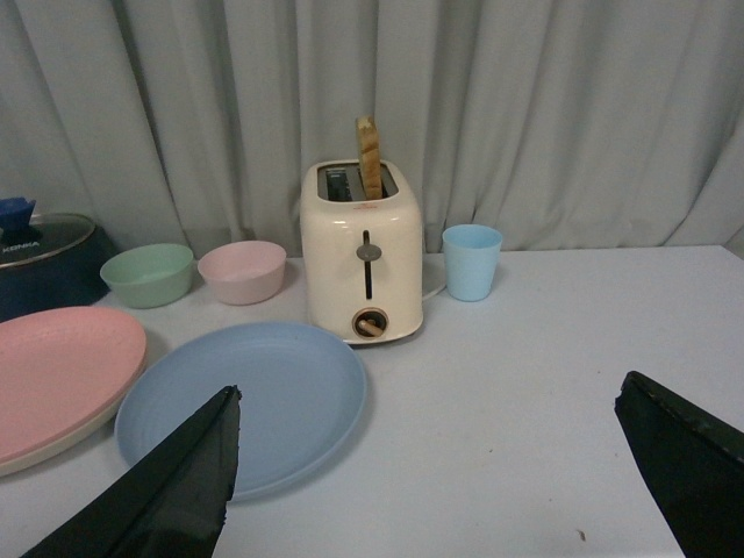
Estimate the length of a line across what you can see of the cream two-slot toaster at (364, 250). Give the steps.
Physical size ≈ 12.4 cm
Edge pixels: (304, 253), (421, 249)
Size in pixels = sqrt((421 - 304)^2 + (253 - 249)^2) = 117 px
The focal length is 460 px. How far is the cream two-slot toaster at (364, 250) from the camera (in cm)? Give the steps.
Depth = focal length * physical size / size in pixels = 460 * 12.4 / 117 = 48.8 cm
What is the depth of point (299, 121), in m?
0.610
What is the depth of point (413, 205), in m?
0.484
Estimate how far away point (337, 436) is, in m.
0.401
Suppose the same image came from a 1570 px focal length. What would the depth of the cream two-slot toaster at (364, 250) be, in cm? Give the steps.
Depth = focal length * physical size / size in pixels = 1570 * 12.4 / 117 = 166.4 cm
